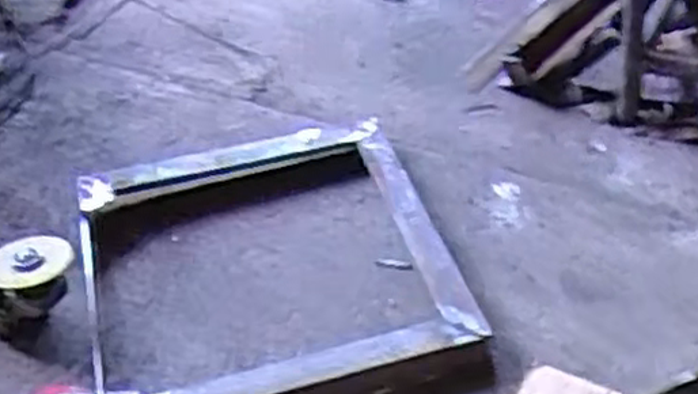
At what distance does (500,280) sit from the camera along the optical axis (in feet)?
3.381

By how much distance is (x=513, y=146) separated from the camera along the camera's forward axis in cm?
123.0

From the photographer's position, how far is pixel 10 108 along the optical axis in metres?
1.434

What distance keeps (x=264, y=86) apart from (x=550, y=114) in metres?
0.445

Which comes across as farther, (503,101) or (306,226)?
(503,101)

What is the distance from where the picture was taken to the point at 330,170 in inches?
47.40

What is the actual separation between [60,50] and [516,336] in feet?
3.248

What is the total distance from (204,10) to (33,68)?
0.304 meters

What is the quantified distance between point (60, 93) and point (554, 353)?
0.849m

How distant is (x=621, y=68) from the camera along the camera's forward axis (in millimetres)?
1297

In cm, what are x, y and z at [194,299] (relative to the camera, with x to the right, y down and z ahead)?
(-16.6, 11.1, 105.0)

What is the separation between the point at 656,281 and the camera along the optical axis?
39.00 inches

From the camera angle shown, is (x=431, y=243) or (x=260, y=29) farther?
(x=260, y=29)

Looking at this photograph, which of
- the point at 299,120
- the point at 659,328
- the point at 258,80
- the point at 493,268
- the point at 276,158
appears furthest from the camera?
the point at 258,80

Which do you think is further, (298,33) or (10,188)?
(298,33)

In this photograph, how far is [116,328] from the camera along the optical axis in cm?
105.0

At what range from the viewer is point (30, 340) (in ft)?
3.297

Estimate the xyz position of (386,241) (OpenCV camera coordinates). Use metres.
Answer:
(0.043, 0.050, 1.097)

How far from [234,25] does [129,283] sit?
2.155 feet

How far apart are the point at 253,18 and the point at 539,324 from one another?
0.860m

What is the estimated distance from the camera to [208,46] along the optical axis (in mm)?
1586

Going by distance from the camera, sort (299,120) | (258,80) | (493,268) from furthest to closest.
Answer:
(258,80), (299,120), (493,268)

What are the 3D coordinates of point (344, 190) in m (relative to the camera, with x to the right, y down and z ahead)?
(-0.006, -0.007, 1.170)
